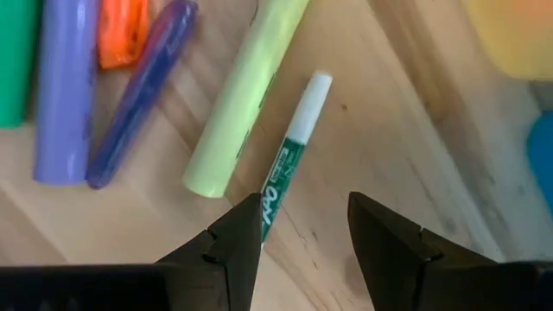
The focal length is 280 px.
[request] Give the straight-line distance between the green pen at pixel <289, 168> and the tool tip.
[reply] 1.9 cm
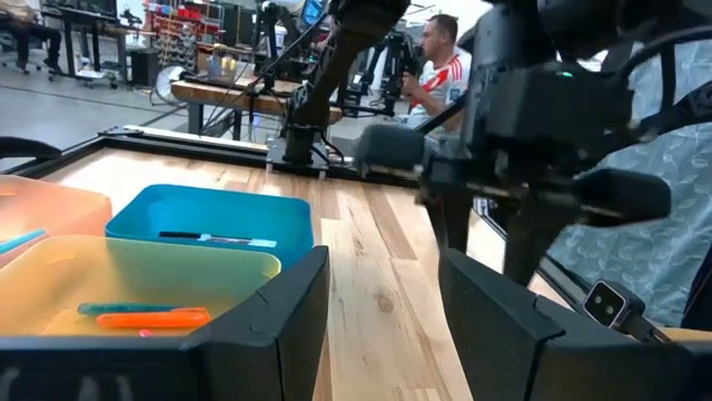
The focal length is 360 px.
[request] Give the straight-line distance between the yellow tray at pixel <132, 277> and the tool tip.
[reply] 28.7 cm
